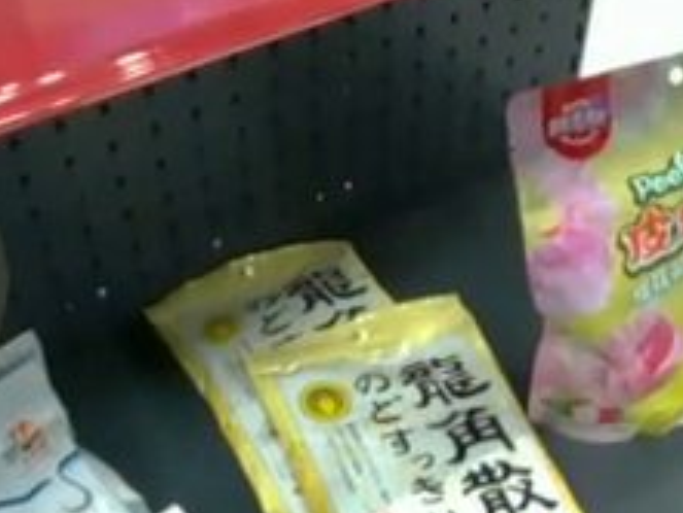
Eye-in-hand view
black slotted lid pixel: No black slotted lid in this image.
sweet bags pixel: (x=437, y=489)
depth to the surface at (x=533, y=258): 47.7 cm.
